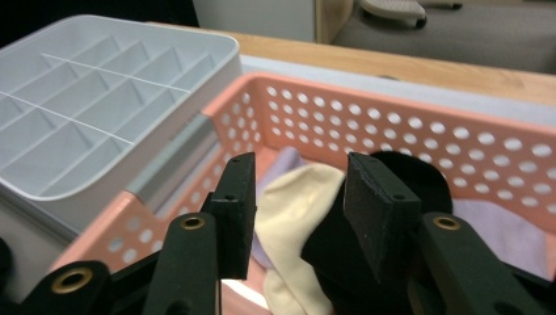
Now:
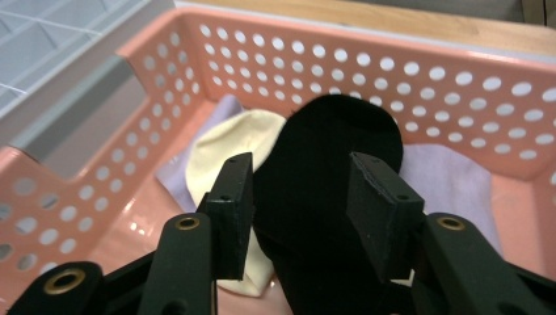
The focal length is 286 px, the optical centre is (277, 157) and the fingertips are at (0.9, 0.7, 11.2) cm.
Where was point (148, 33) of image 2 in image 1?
[227, 95]
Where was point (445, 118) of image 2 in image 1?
[494, 177]
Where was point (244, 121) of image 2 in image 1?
[307, 173]
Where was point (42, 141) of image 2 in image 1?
[148, 187]
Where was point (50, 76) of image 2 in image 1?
[150, 130]
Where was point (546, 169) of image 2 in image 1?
out of view
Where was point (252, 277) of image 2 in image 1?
out of view
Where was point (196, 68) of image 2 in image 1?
[259, 121]
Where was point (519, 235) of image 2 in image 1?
out of view
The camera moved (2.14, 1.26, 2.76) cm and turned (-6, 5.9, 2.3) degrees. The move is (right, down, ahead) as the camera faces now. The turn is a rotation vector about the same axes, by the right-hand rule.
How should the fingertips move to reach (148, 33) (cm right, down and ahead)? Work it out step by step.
Same point in image 1: (227, 95)
Lens distortion: small
Without the rotation = (227, 95) rotated by (6, -5.9, -2.3) degrees = (191, 64)
Disparity in x = 191 - 148 = 43 px
Pixels from centre = 191 - 277 = -86 px
Depth = (focal length · move right - pixels from centre · move ahead) / disparity = (286 · 2.14 - (-86) · 2.76) / 43 = (612.04 - (-237.36)) / 43 = 849.4 / 43 = 19.8 cm
Right of the camera = (x - centre x) · depth / focal length = (148 - 277) · 19.8 / 286 = -8.9 cm
Down from the camera = (y - centre y) · depth / focal length = (33 - 157) · 19.8 / 286 = -8.6 cm
From the fingertips = (right, down, depth) - fingertips = (-8.9, -8.6, 19.8) - (0.9, 0.7, 11.2) = (-9.8, -9.3, 8.6) cm
Between the fingers? no
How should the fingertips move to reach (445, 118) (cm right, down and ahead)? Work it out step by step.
Same point in image 1: (494, 177)
Lens distortion: small
Without the rotation = (494, 177) rotated by (6, -5.9, -2.3) degrees = (451, 139)
Disparity in y = 139 - 118 = 21 px
Pixels from centre = 139 - 157 = -18 px
Depth = (focal length · move down - pixels from centre · move ahead) / disparity = (286 · 1.26 - (-18) · 2.76) / 21 = (360.36 - (-49.68)) / 21 = 410.04 / 21 = 19.5 cm
Right of the camera ≈ 11.6 cm
Down from the camera ≈ -2.7 cm
From the fingertips = (right, down, depth) - fingertips = (11.6, -2.7, 19.5) - (0.9, 0.7, 11.2) = (10.7, -3.4, 8.3) cm
Between the fingers? no
